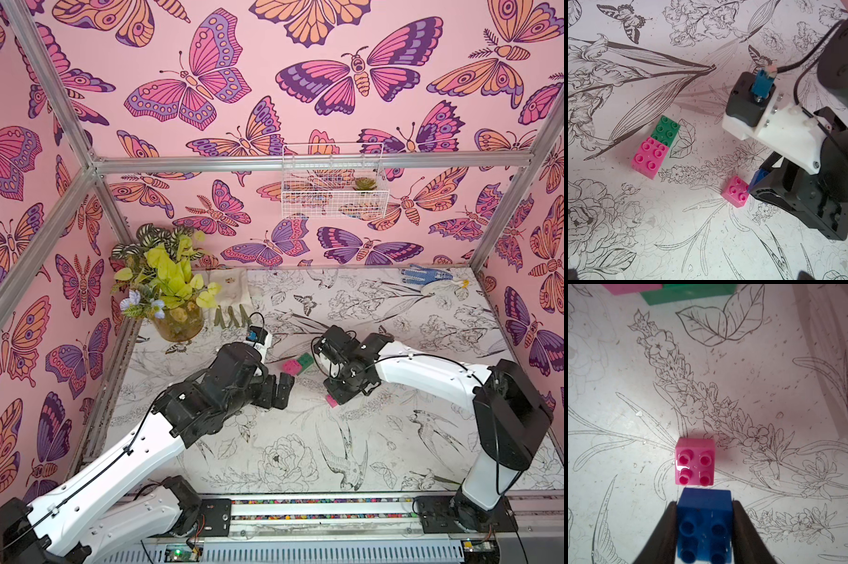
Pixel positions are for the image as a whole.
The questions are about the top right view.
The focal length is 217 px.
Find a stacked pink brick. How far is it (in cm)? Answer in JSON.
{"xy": [650, 155], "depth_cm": 25.4}
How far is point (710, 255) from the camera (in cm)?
29.2
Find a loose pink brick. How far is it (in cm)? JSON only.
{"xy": [736, 191], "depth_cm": 30.7}
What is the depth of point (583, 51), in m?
0.34
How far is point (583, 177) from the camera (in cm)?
28.4
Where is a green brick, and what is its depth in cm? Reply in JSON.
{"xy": [667, 131], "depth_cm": 31.2}
